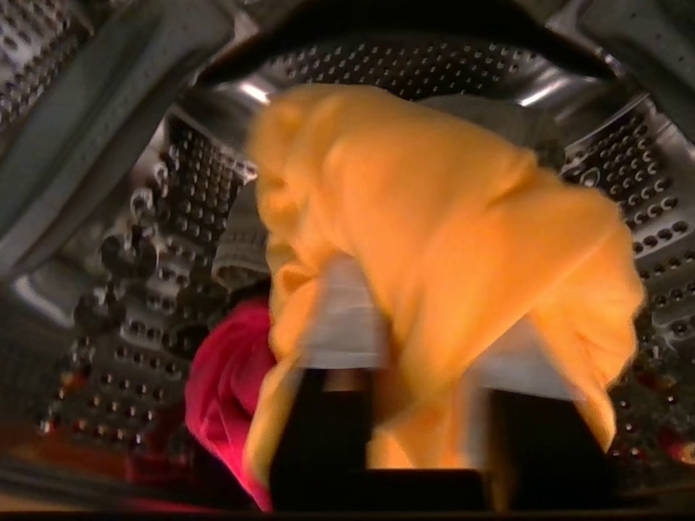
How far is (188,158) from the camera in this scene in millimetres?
426

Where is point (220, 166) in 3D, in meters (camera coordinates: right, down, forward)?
(-0.119, -0.089, 0.444)

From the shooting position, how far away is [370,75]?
0.485 meters

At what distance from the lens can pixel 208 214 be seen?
40.9 centimetres

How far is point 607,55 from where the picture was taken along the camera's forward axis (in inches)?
15.82

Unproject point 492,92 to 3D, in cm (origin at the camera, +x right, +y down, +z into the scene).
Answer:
(15.0, -17.4, 47.2)

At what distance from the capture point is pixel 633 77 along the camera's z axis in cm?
38.7

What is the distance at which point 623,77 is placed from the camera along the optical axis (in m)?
0.403

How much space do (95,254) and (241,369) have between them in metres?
0.165

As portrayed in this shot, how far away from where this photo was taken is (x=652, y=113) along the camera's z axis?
1.249 ft

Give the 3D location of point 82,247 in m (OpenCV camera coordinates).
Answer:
(-0.181, -0.009, 0.328)

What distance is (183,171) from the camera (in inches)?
16.39

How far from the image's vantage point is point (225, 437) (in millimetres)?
230
